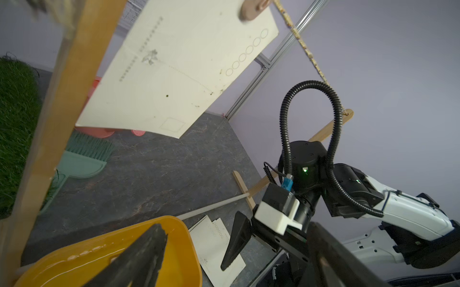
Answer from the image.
the yellow tray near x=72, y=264 from fingertips, gripper axes (cm; positive means right and down and forward): (-26.3, +20.2, +8.9)
